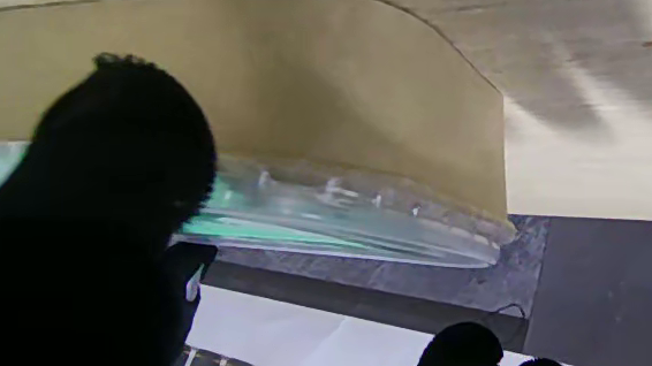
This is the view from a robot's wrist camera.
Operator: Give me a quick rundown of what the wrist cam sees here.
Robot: A large tan, flat-looking item with crinkled clear plastic and some green along its lower edge fills the upper middle of the view. Dark silhouetted shapes, probably parts of the gripper, block the left side and a bit of the bottom. Behind are a pale surface at upper right, grey areas and a white strip near the bottom.
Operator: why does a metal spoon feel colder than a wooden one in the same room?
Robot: Metal conducts heat away from your hand faster than wood does, so it feels colder even at the same temperature.
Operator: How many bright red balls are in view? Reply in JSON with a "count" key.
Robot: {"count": 0}
Operator: What distance is there between point [313, 28] and the spot at [257, 73]?
Robot: 0.6 in.
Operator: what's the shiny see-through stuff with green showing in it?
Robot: It looks like clear plastic, possibly a bag or packaging, with something green inside or behind it.
